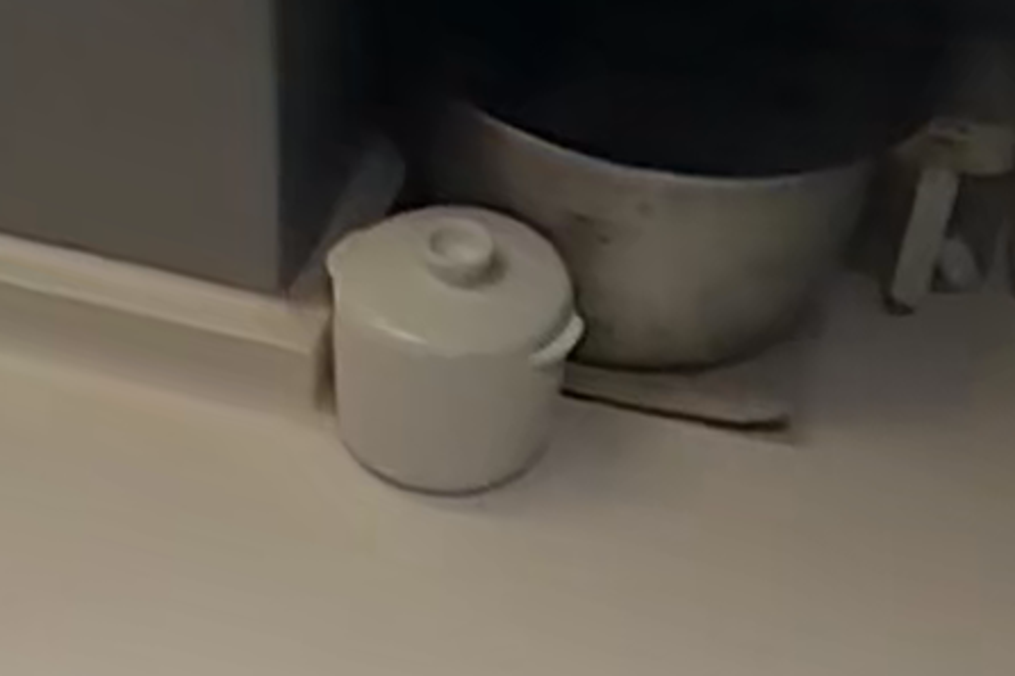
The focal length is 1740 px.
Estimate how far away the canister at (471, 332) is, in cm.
78.1
